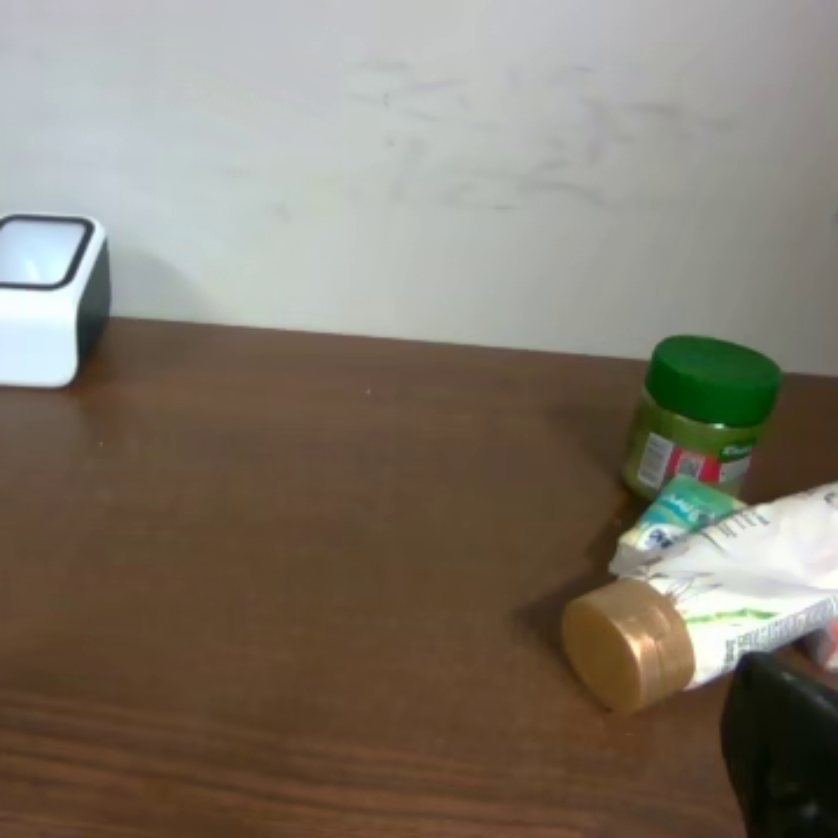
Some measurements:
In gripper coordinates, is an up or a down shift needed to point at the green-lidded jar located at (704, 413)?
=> Down
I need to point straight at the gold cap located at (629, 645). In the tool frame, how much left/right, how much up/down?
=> Right 110 millimetres; down 126 millimetres
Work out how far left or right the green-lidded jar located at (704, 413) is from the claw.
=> Right 193 millimetres
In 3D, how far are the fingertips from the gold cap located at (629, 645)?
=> 226 millimetres
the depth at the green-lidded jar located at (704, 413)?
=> 399 millimetres
